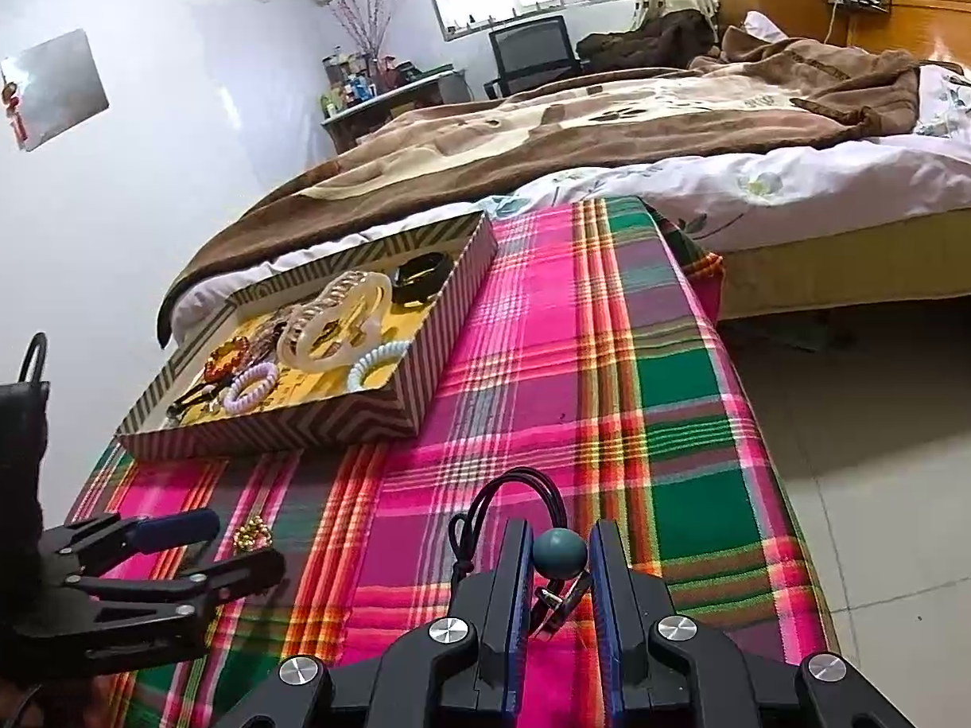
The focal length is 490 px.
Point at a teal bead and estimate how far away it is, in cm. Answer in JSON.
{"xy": [557, 551], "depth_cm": 11.2}
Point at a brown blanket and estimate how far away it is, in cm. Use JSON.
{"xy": [800, 81], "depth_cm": 105.8}
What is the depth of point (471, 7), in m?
2.079
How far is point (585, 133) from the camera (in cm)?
87.7
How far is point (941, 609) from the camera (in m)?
0.491
